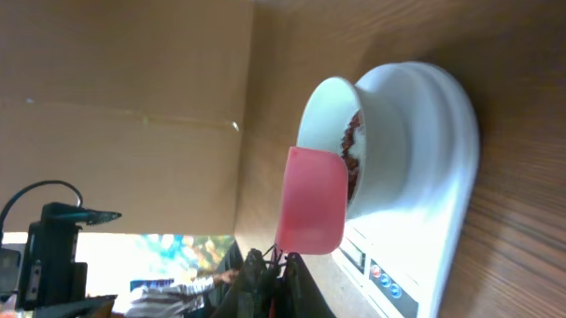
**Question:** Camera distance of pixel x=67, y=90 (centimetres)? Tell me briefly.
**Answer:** I'd say 89.5 cm.

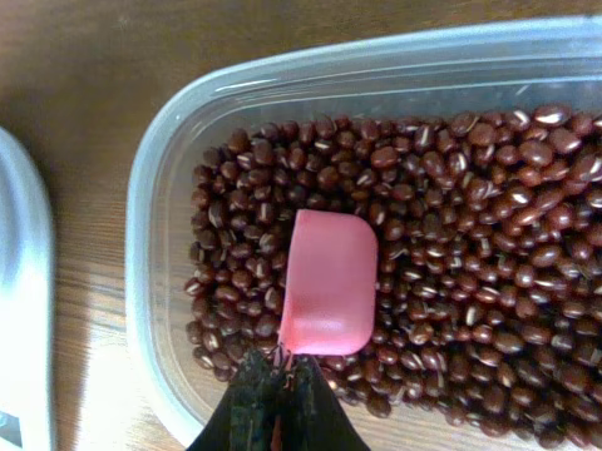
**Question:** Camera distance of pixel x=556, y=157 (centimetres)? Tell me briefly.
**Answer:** I'd say 10.8 cm.

